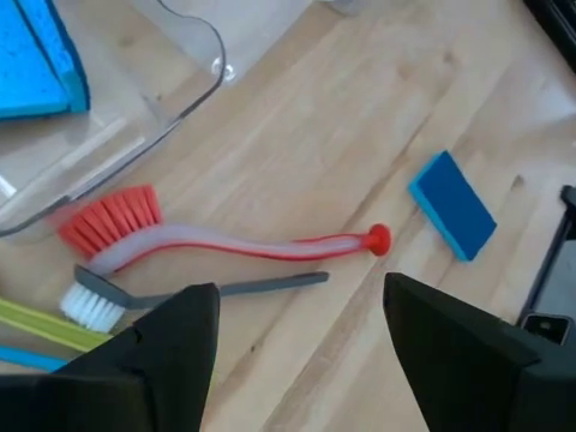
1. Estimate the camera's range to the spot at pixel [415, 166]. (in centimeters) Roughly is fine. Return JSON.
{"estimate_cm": 42}
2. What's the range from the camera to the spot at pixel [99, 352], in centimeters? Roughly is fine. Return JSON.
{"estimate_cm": 6}
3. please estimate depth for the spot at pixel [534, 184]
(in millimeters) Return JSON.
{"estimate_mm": 513}
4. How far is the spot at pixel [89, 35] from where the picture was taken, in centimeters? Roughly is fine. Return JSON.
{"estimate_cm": 29}
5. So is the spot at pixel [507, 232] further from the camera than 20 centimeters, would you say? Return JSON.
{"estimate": true}
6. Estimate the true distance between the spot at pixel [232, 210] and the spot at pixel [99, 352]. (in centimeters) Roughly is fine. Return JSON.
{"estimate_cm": 25}
